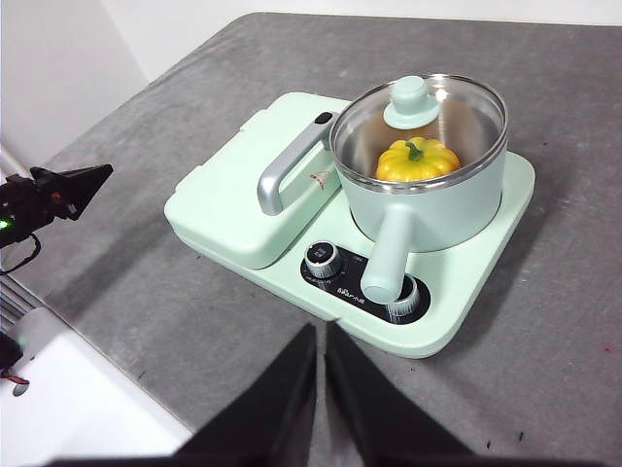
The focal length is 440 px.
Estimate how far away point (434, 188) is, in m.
0.353
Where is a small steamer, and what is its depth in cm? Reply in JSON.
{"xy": [428, 199], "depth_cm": 36.1}
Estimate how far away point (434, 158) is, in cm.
41.8
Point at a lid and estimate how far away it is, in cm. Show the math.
Pixel: (420, 121)
Endpoints: (332, 149), (506, 117)
Span in the image = √((506 − 332)² + (149 − 117)²) = 177 px
True span ≈ 15.2 cm
Distance = focal length × true span ÷ span in the image = 440 × 15.2 ÷ 177 = 37.8 cm
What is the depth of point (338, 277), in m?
0.417
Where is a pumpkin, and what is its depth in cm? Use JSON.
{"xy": [418, 161], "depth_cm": 41.9}
